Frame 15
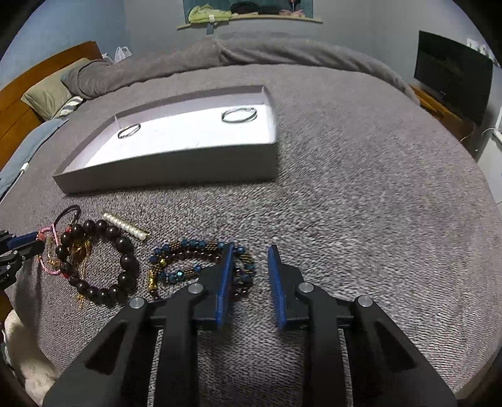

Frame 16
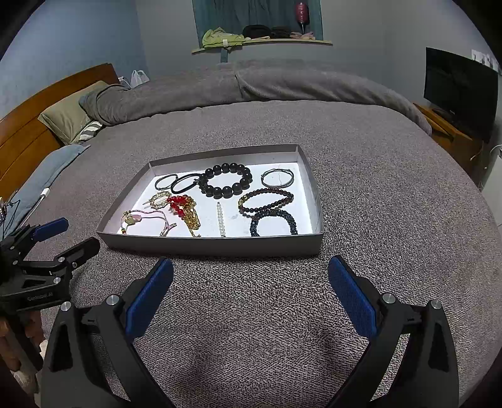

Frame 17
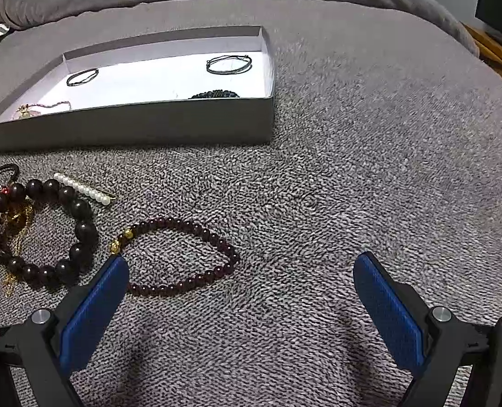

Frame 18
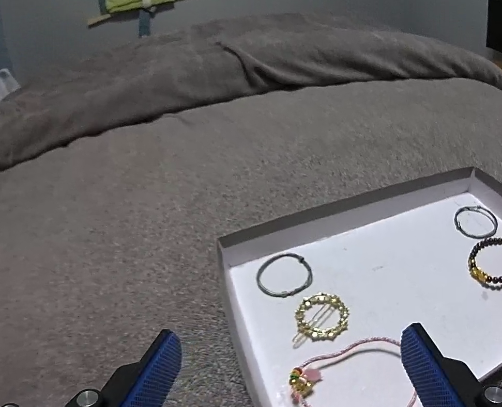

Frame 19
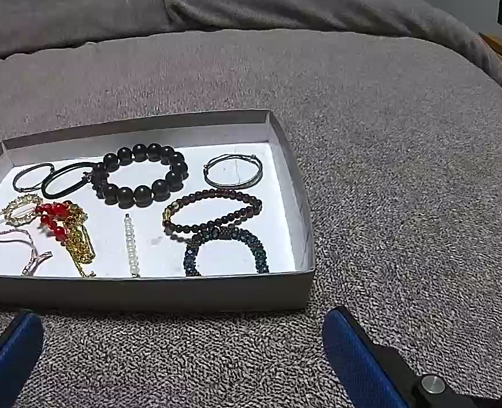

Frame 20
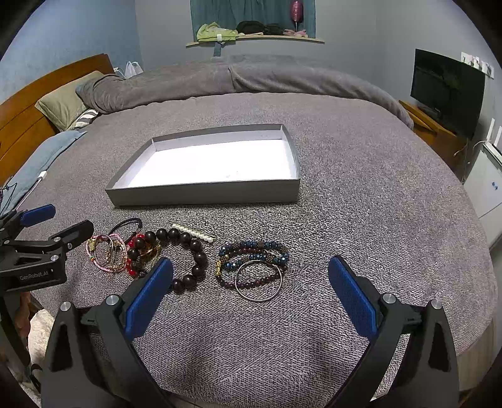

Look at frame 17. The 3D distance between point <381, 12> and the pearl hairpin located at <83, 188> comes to 73.7 centimeters.
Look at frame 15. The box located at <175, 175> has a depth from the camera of 15.9 centimeters.
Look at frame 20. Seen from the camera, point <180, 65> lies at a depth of 109.8 centimeters.
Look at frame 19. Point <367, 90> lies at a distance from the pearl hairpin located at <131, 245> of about 37.1 centimeters.
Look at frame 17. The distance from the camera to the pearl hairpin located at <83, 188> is 16.4 centimeters.
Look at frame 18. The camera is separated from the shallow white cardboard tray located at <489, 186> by 27.8 centimeters.
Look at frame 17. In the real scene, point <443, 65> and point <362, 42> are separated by 13.6 centimeters, point to point.
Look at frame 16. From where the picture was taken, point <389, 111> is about 52.1 centimeters away.
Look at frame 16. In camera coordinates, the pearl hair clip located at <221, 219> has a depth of 25.0 centimeters.
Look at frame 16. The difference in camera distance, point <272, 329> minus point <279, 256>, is -4.4 centimeters.
